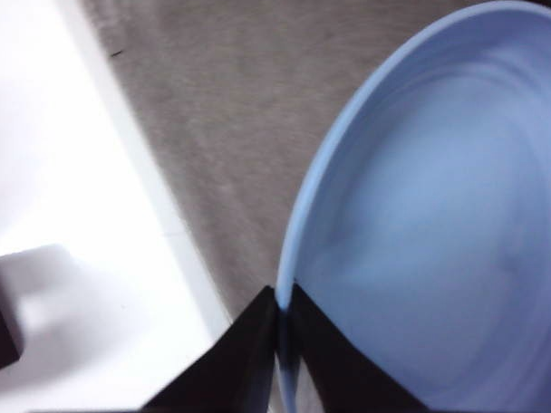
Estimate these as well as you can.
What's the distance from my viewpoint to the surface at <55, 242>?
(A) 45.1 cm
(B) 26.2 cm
B
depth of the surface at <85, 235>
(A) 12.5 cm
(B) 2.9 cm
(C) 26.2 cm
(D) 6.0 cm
C
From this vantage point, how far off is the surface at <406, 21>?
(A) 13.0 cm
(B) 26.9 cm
B
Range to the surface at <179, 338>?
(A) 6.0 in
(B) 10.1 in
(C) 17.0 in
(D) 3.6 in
B
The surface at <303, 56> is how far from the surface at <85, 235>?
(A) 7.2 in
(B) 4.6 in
A
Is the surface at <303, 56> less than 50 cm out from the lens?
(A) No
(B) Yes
B
